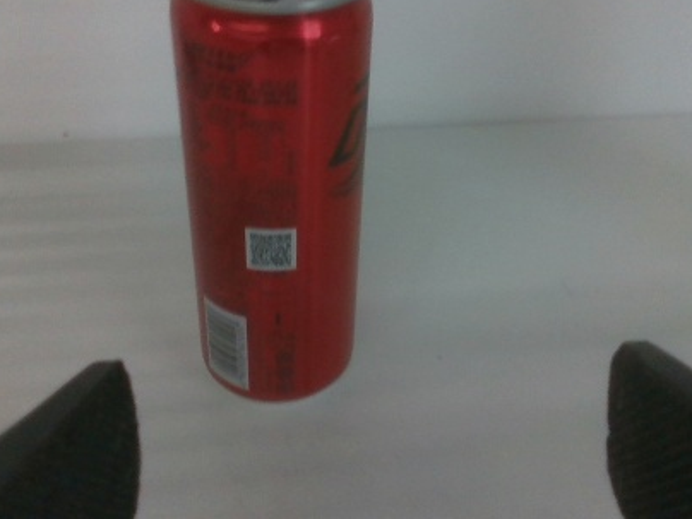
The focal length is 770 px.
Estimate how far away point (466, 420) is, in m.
0.281
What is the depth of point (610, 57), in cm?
45.5
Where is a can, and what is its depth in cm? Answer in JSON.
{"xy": [269, 16], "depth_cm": 18.3}
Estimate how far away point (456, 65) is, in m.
0.446
